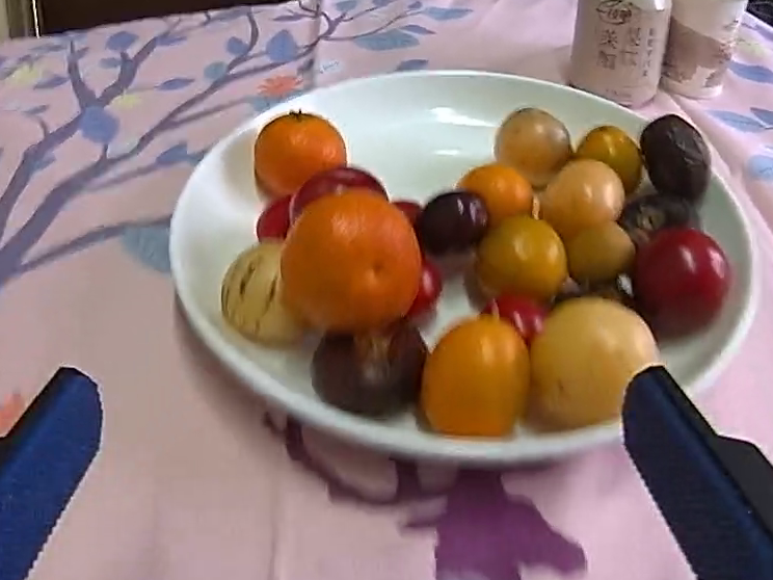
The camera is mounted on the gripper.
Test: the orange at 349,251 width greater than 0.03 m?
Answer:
yes
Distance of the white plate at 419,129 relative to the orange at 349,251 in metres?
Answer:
0.181 m
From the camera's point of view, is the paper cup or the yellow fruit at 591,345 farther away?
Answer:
the paper cup
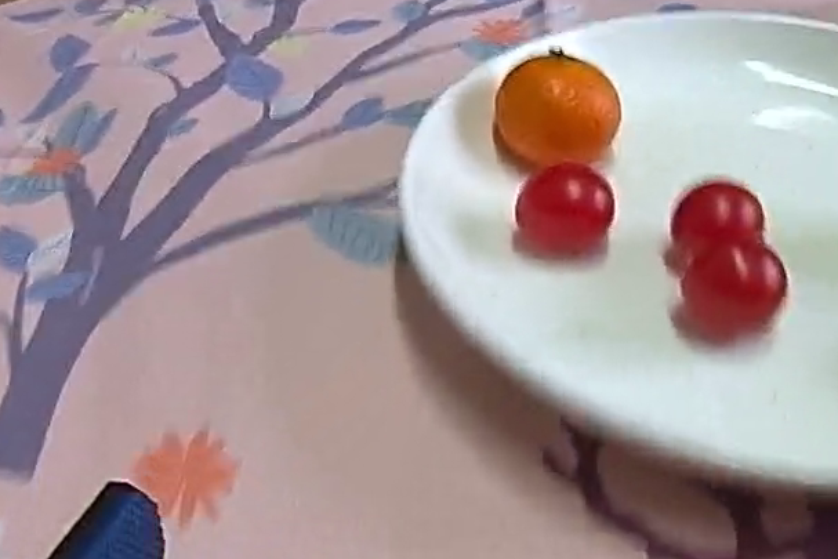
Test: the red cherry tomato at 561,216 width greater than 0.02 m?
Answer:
yes
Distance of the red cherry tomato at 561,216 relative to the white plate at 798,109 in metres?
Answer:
0.148 m
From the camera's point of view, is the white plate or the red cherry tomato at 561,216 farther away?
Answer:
the white plate
